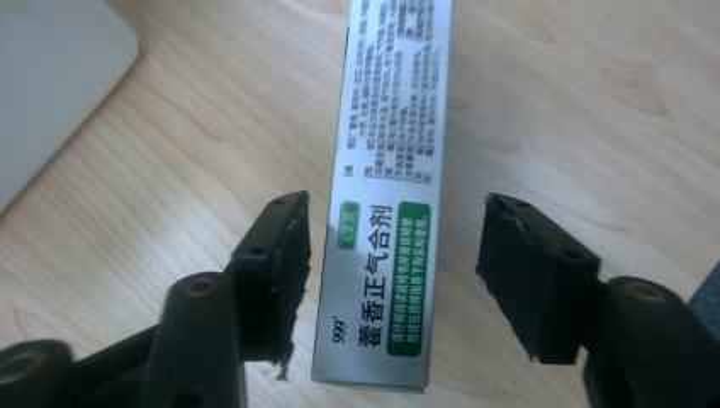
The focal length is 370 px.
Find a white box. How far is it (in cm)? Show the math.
Pixel: (382, 216)
Opposite edges: (332, 187), (439, 196)
Size in pixels = √((439 − 332)² + (196 − 187)²) = 107 px
Actual size ≈ 2.6 cm
Distance = focal length × actual size / size in pixels = 370 × 2.6 / 107 = 9.0 cm
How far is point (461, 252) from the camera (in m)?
0.18
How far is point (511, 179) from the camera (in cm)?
18.5
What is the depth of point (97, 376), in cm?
5.6
